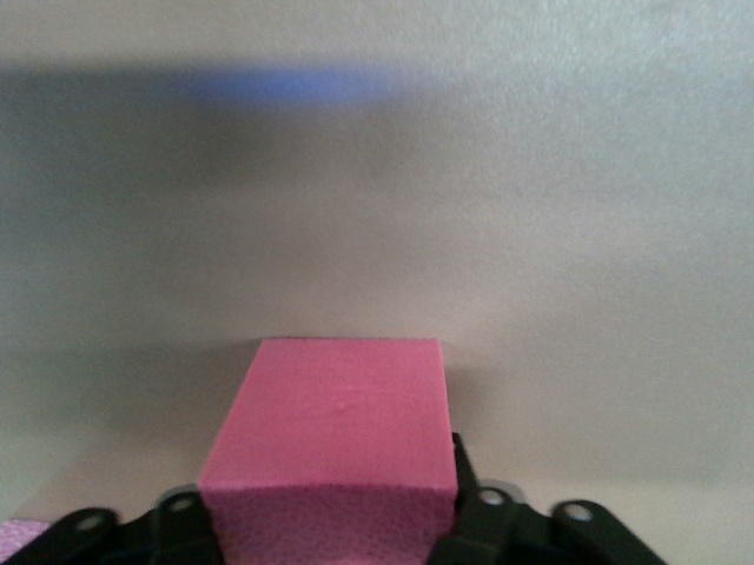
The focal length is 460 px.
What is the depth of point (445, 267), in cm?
14.0
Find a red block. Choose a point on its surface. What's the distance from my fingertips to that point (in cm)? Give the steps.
Where the fingertips would meet: at (349, 450), depth ~ 16.4 cm
Red block: at (331, 467), depth ~ 10.8 cm
Ahead = object depth - fingertip depth = 10.8 - 16.4 = -5.6 cm
Right of the fingertips ~ -0.1 cm
Down from the fingertips ~ -1.6 cm
Straight-line distance = sqrt(ahead**2 + right**2 + down**2) = sqrt((-5.6)**2 + (-0.1)**2 + (-1.6)**2) = 5.8 cm
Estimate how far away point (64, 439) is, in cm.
17.8
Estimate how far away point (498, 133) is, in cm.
12.3
